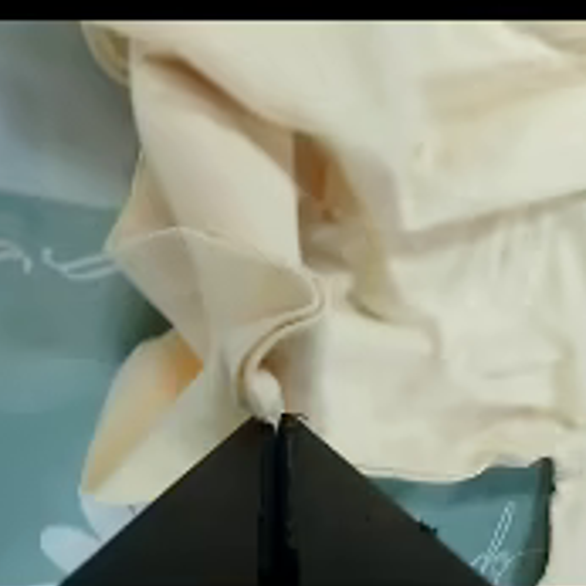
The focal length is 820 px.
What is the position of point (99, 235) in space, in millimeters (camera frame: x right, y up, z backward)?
(-62, 18, -262)

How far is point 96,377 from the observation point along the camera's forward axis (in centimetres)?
26.6

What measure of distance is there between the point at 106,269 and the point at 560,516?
0.266 metres

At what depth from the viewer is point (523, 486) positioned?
39.6 cm

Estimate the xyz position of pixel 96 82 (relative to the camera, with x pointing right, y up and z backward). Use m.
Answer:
(-0.061, 0.065, -0.254)

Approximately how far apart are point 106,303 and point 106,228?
0.96 inches

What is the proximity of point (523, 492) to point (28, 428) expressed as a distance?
24.8cm

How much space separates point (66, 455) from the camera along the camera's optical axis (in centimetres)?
26.3

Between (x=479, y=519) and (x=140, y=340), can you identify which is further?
(x=479, y=519)

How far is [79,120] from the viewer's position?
0.252 m

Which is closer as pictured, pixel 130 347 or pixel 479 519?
pixel 130 347

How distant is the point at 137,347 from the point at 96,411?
2.5 cm

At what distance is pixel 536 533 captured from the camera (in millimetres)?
405

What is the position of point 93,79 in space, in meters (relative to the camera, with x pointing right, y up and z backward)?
(-0.062, 0.066, -0.253)

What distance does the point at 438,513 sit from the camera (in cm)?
36.8

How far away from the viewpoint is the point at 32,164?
9.69 inches

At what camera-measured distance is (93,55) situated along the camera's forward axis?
251mm

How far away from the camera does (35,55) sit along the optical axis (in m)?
0.242

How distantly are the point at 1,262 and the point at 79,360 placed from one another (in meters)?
0.040

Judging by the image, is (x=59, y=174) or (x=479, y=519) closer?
(x=59, y=174)
